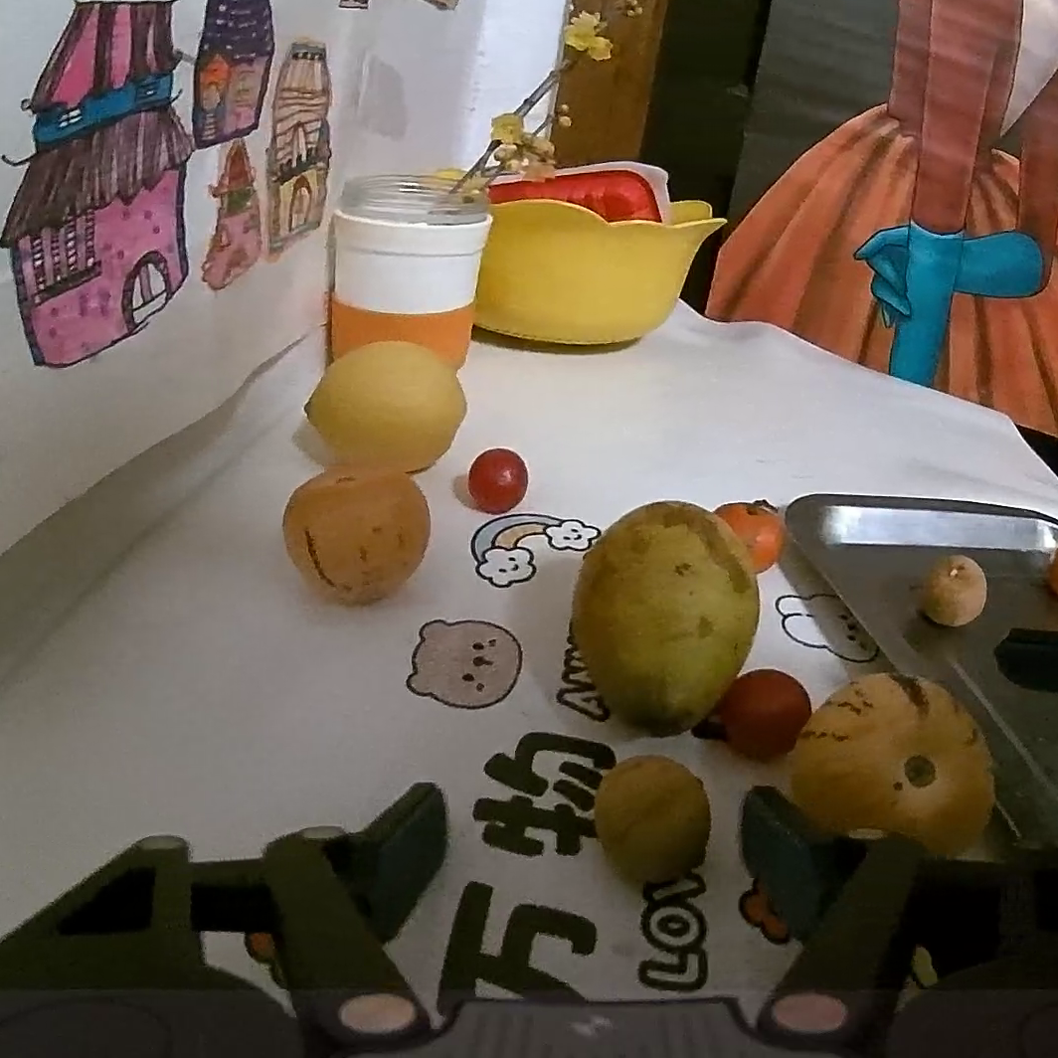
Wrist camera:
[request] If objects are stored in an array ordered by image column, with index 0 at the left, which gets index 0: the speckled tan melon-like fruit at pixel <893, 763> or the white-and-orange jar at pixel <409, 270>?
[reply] the white-and-orange jar
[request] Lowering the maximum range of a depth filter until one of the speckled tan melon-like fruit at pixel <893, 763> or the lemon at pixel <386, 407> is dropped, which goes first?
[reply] the lemon
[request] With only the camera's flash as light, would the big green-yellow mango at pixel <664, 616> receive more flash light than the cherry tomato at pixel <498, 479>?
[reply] yes
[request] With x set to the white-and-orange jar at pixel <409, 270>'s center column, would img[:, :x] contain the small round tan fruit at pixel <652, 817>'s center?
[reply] no
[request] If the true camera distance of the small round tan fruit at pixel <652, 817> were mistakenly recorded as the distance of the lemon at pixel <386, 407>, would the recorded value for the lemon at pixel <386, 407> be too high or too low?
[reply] too low
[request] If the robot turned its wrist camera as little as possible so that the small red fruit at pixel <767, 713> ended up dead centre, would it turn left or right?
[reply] right
